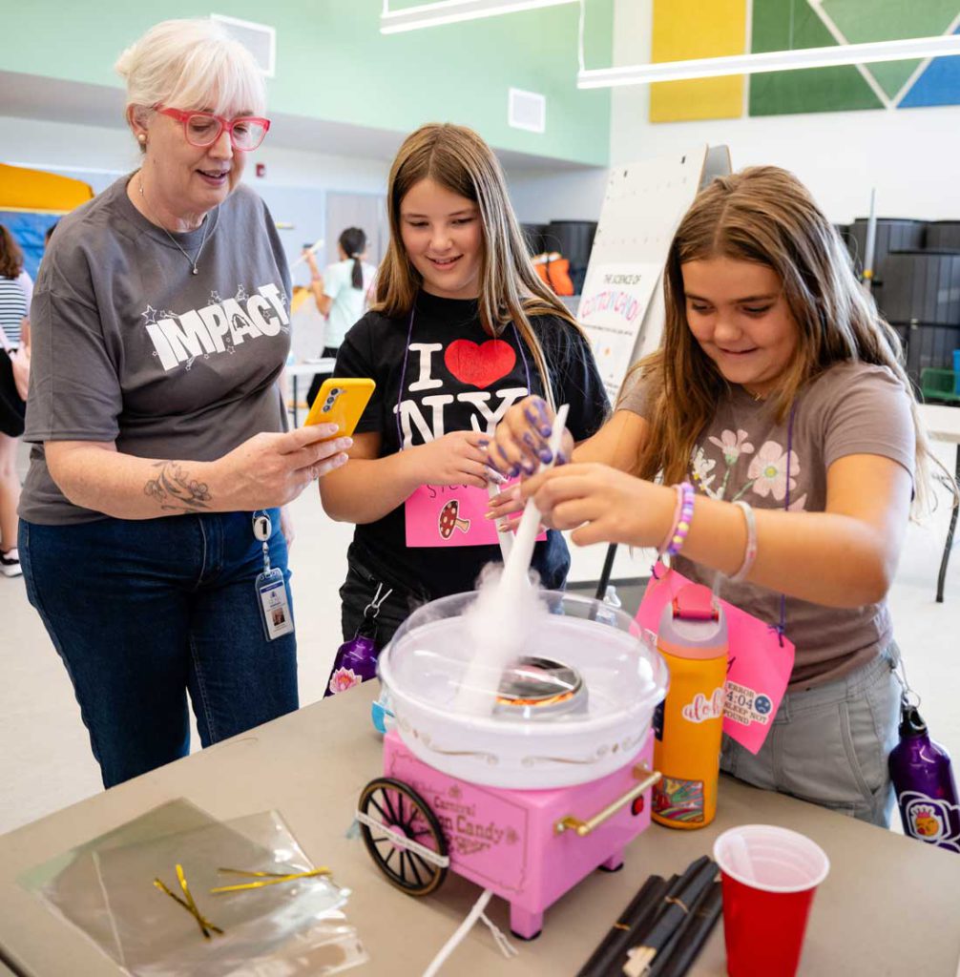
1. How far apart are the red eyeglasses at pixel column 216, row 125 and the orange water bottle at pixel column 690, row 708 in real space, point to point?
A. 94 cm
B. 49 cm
A
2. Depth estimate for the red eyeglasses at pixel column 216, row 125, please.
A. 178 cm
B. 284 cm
A
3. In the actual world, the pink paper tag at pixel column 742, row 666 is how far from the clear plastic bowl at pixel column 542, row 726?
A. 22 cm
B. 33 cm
B
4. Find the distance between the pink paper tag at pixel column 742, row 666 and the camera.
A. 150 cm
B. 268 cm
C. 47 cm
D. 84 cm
A
